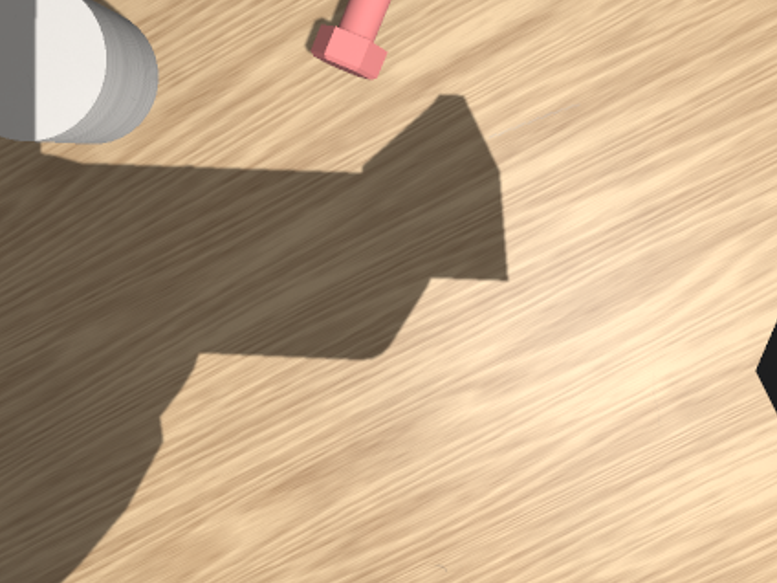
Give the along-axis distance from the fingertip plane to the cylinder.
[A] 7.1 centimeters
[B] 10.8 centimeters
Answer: B
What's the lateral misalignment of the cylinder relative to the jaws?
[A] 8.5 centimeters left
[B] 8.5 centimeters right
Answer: A
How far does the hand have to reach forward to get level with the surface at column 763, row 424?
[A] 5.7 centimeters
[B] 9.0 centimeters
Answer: B
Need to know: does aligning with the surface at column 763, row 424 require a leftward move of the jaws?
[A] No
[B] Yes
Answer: A
